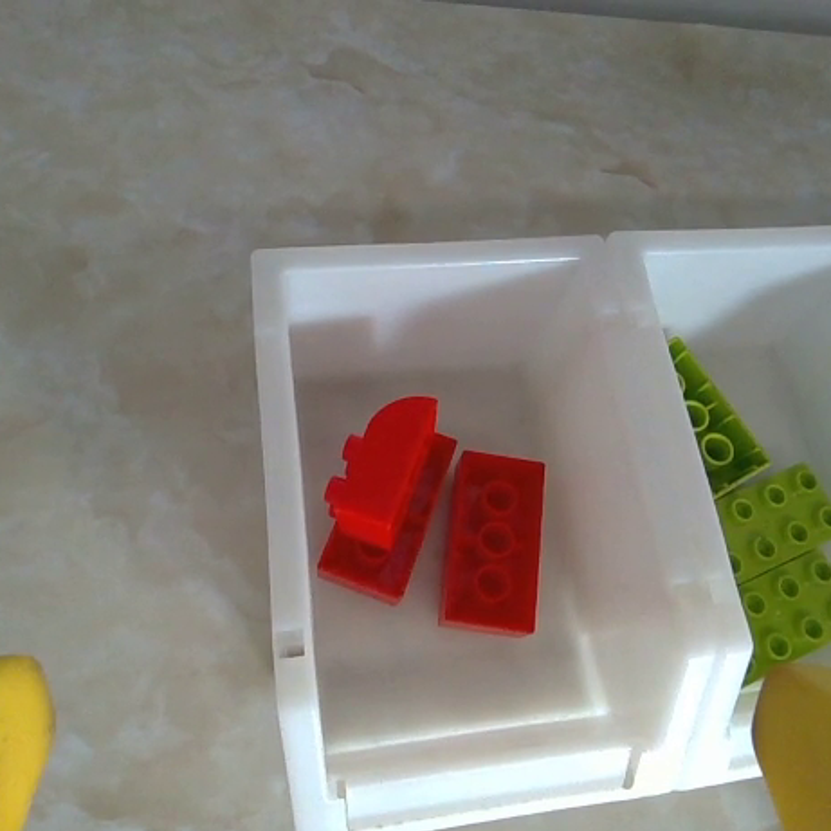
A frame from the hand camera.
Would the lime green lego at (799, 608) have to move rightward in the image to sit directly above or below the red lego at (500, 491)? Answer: no
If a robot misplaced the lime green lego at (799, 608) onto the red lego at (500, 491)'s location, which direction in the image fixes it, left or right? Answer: right
